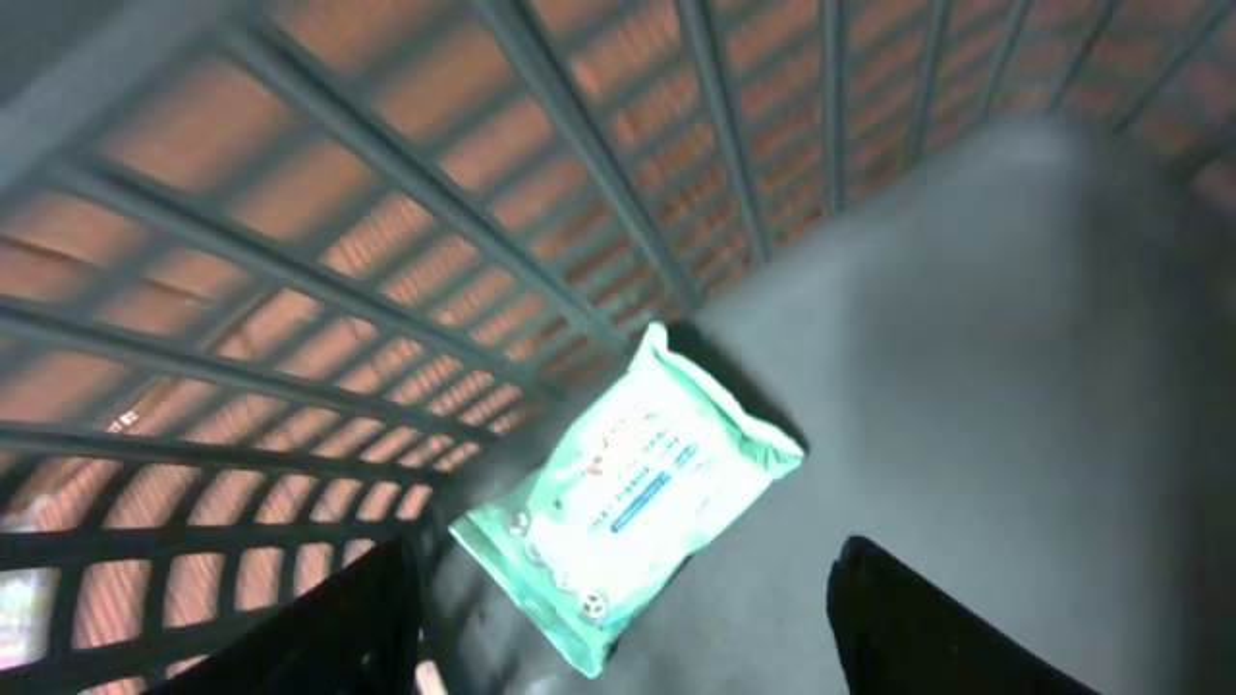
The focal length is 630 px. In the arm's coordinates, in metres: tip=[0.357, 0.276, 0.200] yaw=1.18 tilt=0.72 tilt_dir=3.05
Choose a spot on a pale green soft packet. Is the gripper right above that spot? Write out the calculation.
Pale green soft packet: at (628, 491)
Spot straight below the gripper: (720, 522)
Offset right in the image ≈ -0.035 m
Offset up in the image ≈ 0.012 m
Image right, in the arm's axes = (cos(yaw), sin(yaw)) = (cos(1.18), sin(1.18)) = (0.381, 0.925)
Image up, in the arm's axes = (-sin(yaw), cos(yaw)) = (-0.925, 0.381)
Move = offset right × image right + offset up × image up = -0.035 × (0.381, 0.925) + 0.012 × (-0.925, 0.381) = (-0.024, -0.028) m
Target = tip + move = (0.357, 0.276) + (-0.024, -0.028) = (0.333, 0.248) m
Distance to move = √((-0.024)² + (-0.028)²) = 0.037 m
Lined up (within 0.02 m)? 0.037 ≥ 0.02, so no
